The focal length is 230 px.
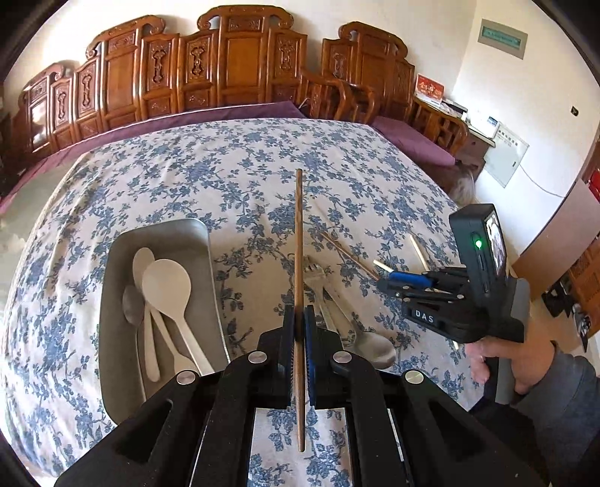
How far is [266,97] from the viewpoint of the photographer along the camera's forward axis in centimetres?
104.6

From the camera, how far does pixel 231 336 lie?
0.707ft

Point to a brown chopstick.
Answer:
[298, 240]

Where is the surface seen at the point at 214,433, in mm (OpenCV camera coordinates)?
(-23, 47, 44)

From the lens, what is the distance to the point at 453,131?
100.8 centimetres

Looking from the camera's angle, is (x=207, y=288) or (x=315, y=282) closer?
(x=207, y=288)

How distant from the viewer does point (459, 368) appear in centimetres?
21.4

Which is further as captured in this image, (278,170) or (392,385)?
(278,170)

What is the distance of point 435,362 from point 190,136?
26.48 inches

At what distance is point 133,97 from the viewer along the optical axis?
775mm

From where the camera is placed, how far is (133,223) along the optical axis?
11.31 inches

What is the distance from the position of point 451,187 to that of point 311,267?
1.330 m

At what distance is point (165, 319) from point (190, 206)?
187 mm

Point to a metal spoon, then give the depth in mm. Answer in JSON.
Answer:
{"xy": [371, 345], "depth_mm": 228}

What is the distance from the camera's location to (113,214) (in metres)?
0.292

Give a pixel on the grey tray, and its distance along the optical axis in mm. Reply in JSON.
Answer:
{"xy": [113, 300], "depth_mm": 176}

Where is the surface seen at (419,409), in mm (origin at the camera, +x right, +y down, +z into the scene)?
(35, 45, 50)

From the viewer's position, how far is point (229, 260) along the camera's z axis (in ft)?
0.897

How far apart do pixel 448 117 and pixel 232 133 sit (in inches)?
49.79

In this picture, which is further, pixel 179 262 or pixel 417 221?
pixel 417 221
